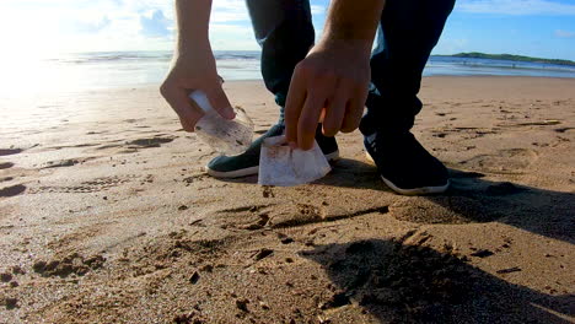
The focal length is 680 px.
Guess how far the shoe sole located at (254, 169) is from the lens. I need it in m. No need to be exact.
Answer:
1.3 m.
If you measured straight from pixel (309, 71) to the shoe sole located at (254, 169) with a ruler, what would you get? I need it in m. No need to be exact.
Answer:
0.5 m.
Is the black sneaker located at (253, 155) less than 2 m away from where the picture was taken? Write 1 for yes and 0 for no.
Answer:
1
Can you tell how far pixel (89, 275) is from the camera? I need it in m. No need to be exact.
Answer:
0.9 m.
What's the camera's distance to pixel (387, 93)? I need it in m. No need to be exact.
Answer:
1.2 m.
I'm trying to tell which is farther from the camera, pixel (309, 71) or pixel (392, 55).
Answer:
Pixel (392, 55).
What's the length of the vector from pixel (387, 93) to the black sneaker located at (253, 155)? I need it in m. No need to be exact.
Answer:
0.3 m.
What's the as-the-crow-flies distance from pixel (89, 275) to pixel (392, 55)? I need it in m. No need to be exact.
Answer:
0.6 m.
